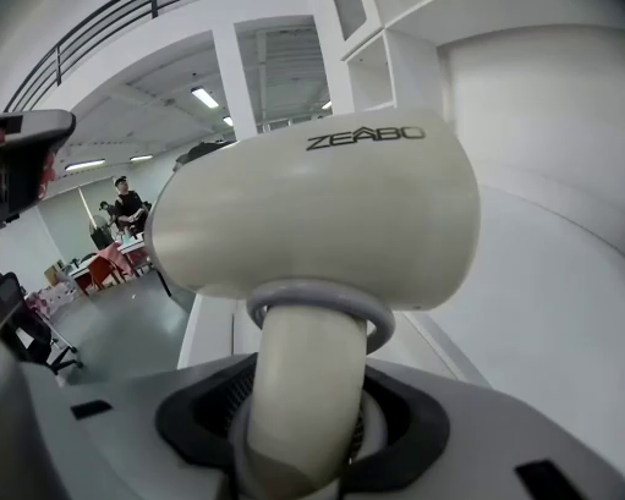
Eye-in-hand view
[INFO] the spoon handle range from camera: spoon handle not found
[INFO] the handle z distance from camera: 5.9 centimeters
